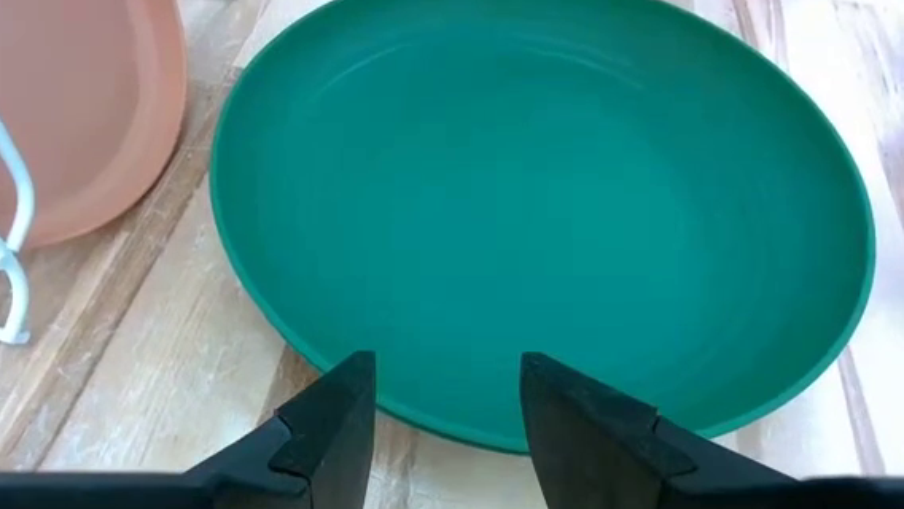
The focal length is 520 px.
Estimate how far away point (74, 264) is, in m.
0.23
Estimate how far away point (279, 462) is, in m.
0.06
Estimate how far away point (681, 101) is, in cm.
26.1
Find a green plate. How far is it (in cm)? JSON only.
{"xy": [527, 172], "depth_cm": 25.1}
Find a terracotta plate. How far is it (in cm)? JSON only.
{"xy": [78, 56], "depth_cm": 23.5}
